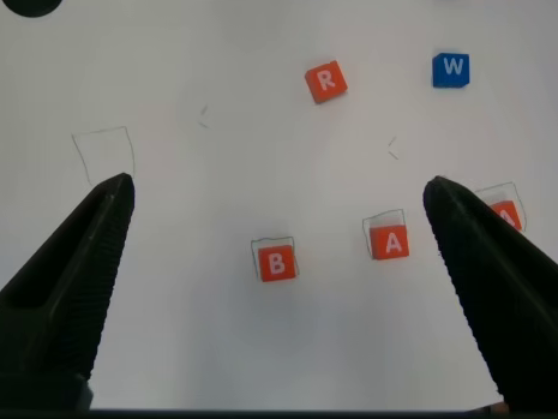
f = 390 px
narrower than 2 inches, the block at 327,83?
Yes.

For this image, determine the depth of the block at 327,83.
From the viewpoint of this photo, the block at 327,83 is 0.359 metres away.

